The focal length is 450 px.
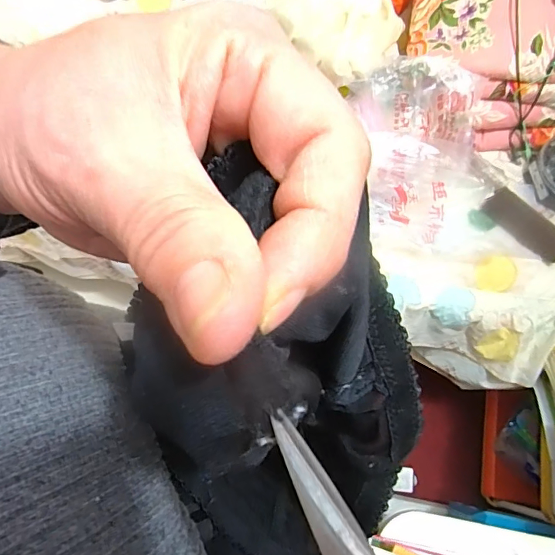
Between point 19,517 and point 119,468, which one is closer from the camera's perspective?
point 19,517

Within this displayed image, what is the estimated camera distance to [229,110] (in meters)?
0.097

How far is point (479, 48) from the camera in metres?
0.943

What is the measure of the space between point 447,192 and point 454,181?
0.120 feet

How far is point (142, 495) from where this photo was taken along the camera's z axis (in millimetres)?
185

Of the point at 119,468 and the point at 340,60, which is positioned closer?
the point at 119,468

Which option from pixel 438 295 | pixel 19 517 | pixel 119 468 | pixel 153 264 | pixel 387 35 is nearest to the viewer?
pixel 153 264

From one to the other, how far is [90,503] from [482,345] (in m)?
0.995

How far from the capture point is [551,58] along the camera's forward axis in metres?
0.921

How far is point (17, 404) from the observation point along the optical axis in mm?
153

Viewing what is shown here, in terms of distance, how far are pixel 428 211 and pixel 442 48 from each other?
36.2 cm

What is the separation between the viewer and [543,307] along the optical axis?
0.922 m

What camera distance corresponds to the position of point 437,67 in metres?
0.943

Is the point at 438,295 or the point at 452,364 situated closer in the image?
the point at 438,295

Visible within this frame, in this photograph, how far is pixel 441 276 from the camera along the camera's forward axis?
0.913m

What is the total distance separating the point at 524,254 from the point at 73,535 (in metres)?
1.001

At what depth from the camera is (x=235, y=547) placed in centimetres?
26.8

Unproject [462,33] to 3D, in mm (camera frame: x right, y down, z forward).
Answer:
(398, -525, 963)

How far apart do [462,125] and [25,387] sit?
977mm

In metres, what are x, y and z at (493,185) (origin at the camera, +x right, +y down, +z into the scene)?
(0.462, -0.196, 0.952)

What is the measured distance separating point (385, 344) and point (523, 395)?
1.144 m

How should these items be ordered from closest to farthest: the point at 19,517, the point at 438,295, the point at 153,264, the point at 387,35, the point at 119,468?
the point at 153,264 < the point at 19,517 < the point at 119,468 < the point at 438,295 < the point at 387,35

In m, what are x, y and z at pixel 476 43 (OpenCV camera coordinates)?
(0.421, -0.496, 0.945)
